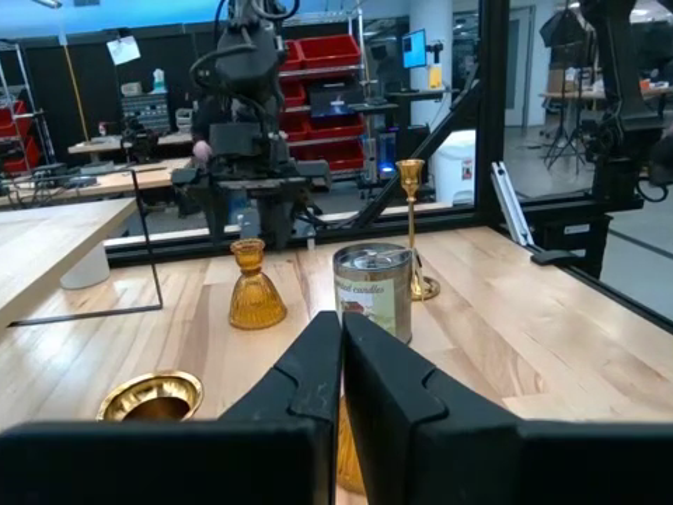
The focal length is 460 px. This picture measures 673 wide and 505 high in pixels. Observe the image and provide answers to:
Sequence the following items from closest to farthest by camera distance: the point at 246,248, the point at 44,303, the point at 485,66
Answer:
the point at 246,248
the point at 44,303
the point at 485,66

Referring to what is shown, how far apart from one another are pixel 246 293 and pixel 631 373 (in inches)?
14.56

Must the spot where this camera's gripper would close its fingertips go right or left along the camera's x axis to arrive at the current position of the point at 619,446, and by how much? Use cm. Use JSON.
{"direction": "right", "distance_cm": 2.1}

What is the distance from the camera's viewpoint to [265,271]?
671 millimetres

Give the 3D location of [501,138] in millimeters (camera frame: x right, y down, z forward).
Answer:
(265, -185, 760)

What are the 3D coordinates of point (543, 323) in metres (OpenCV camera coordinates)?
(0.213, 0.074, 0.487)

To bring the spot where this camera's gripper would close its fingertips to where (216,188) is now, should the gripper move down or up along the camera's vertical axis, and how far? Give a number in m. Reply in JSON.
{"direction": "up", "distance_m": 0.093}

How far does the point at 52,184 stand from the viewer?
2151mm

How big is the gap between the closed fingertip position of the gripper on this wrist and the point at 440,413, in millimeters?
50

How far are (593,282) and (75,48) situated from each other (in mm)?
4992

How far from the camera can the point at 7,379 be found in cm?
43.5

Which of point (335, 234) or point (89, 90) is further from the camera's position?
point (89, 90)

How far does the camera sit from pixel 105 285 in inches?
25.71

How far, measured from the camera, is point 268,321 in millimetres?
507

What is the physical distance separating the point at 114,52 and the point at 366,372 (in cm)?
509.5

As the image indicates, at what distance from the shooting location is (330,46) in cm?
433.3

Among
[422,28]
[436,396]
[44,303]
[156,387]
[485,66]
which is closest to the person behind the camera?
[436,396]

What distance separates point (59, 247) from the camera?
0.349 meters

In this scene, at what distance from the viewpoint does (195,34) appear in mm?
4376

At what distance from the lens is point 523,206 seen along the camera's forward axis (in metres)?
0.830

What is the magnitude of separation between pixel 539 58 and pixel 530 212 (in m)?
3.928

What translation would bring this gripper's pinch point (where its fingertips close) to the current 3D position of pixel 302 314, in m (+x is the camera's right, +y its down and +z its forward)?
(-0.043, 0.053, 0.423)

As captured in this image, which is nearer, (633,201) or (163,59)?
(633,201)

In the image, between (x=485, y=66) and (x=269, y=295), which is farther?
(x=485, y=66)

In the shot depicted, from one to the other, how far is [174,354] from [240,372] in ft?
0.289

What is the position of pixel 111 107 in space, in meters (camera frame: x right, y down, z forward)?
(-2.283, -1.471, 4.413)

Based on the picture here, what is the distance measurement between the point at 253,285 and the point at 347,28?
4492 millimetres
